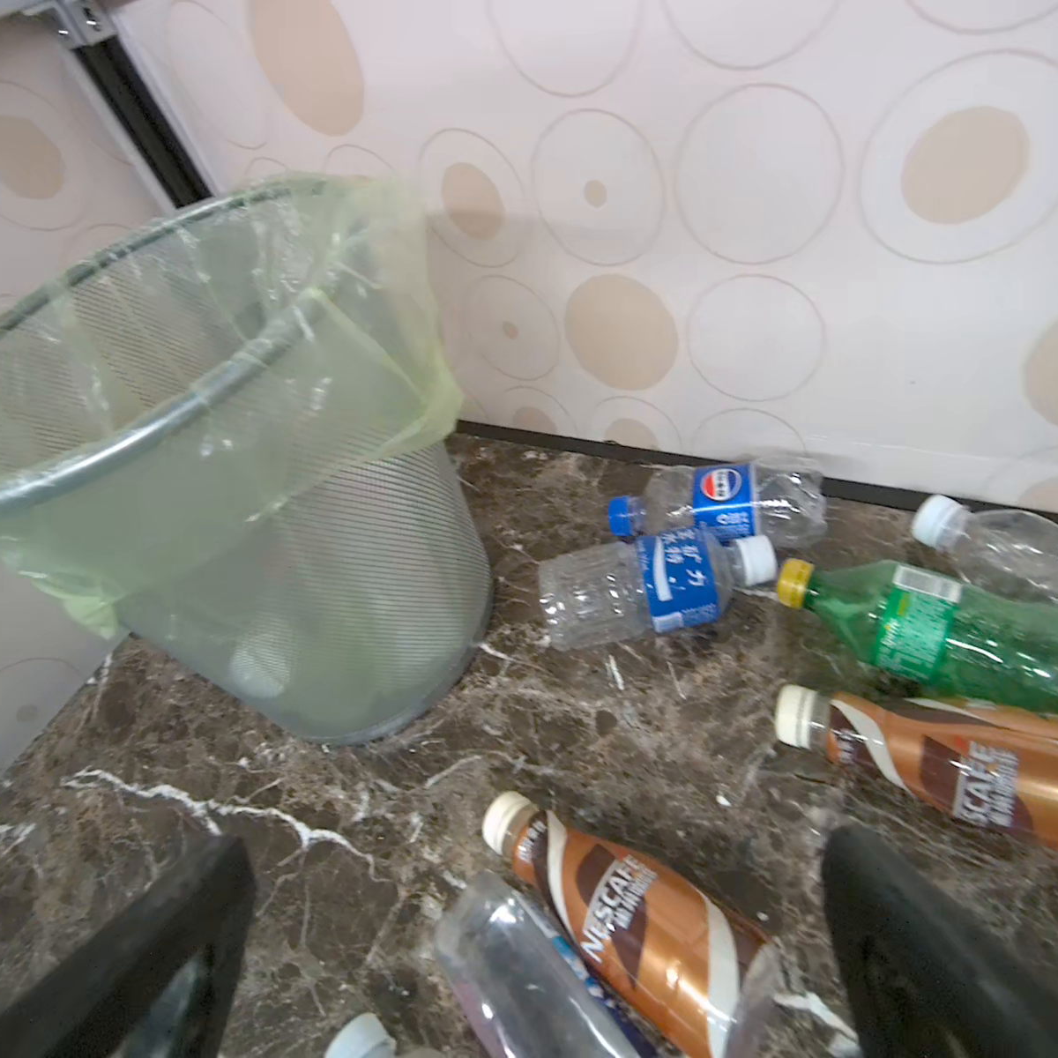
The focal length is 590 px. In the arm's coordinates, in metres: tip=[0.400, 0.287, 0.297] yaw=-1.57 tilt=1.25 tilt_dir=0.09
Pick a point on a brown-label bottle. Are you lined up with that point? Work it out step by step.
Brown-label bottle: pixel (670, 949)
Where the gripper would land, going straight down: (673, 1029)
Offset right in the image ≈ 0.004 m
Offset up in the image ≈ 0.026 m
Image right, in the arm's axes = (cos(yaw), sin(yaw)) = (cos(-1.57), sin(-1.57)) = (0.001, -1.000)
Image up, in the arm's axes = (-sin(yaw), cos(yaw)) = (1.000, 0.001)
Move = offset right × image right + offset up × image up = 0.004 × (0.001, -1.000) + 0.026 × (1.000, 0.001) = (0.026, -0.004) m
Goal = tip + move = (0.400, 0.287) + (0.026, -0.004) = (0.426, 0.283) m
Length of the move = √(0.026² + (-0.004)²) = 0.026 m
Lined up (within 0.02 m)? 0.026 ≥ 0.02, so no
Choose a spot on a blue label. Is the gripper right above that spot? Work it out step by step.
Blue label: pixel (681, 589)
Where the gripper would land, going straight down: (673, 1029)
Offset right in the image ≈ 0.042 m
Offset up in the image ≈ 0.211 m
Image right, in the arm's axes = (cos(yaw), sin(yaw)) = (cos(-1.57), sin(-1.57)) = (0.001, -1.000)
Image up, in the arm's axes = (-sin(yaw), cos(yaw)) = (1.000, 0.001)
Move = offset right × image right + offset up × image up = 0.042 × (0.001, -1.000) + 0.211 × (1.000, 0.001) = (0.211, -0.042) m
Goal = tip + move = (0.400, 0.287) + (0.211, -0.042) = (0.611, 0.245) m
Length of the move = √(0.211² + (-0.042)²) = 0.215 m
Lined up (within 0.02 m)? 0.215 ≥ 0.02, so no
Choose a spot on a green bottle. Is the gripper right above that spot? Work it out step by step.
Green bottle: pixel (987, 648)
Where the gripper would land, going straight down: (673, 1029)
Offset right in the image ≈ 0.193 m
Offset up in the image ≈ 0.144 m
Image right, in the arm's axes = (cos(yaw), sin(yaw)) = (cos(-1.57), sin(-1.57)) = (0.001, -1.000)
Image up, in the arm's axes = (-sin(yaw), cos(yaw)) = (1.000, 0.001)
Move = offset right × image right + offset up × image up = 0.193 × (0.001, -1.000) + 0.144 × (1.000, 0.001) = (0.144, -0.193) m
Goal = tip + move = (0.400, 0.287) + (0.144, -0.193) = (0.544, 0.094) m
Length of the move = √(0.144² + (-0.193)²) = 0.241 m
Lined up (within 0.02 m)? 0.241 ≥ 0.02, so no
